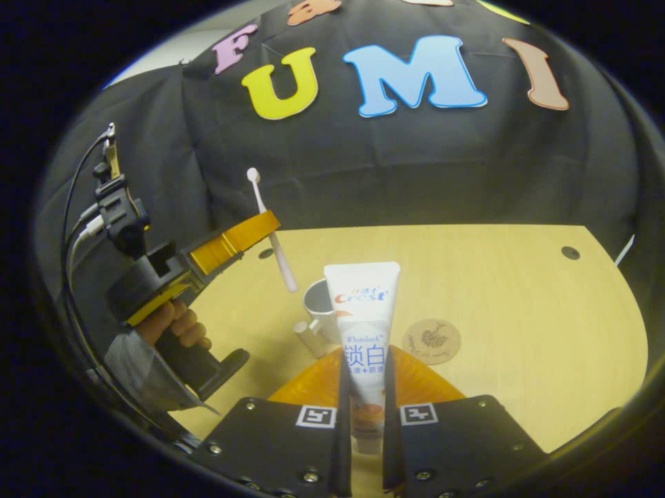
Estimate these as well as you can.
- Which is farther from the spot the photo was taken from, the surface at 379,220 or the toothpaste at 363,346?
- That would be the surface at 379,220.
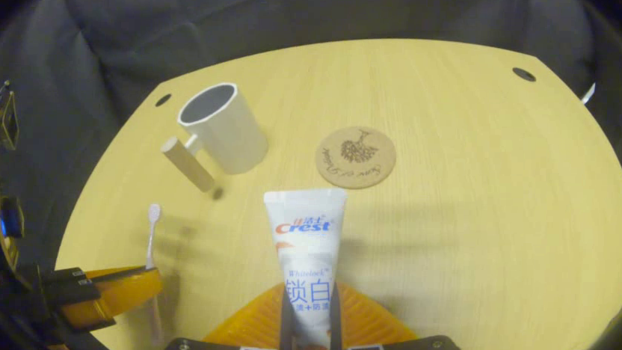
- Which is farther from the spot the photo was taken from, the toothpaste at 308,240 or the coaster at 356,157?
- That would be the coaster.
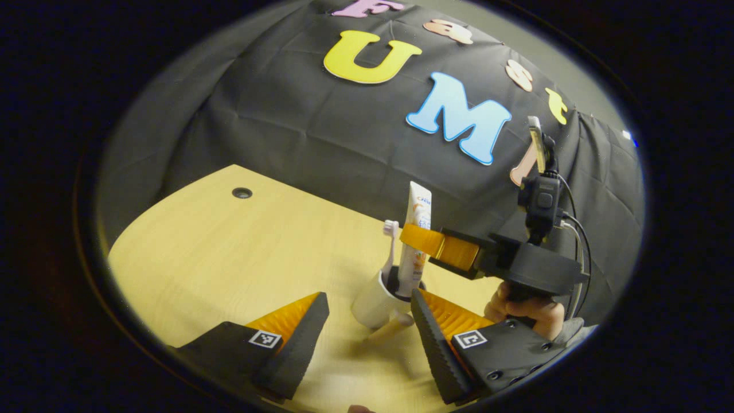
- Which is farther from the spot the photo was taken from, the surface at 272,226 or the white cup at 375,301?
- That would be the surface at 272,226.
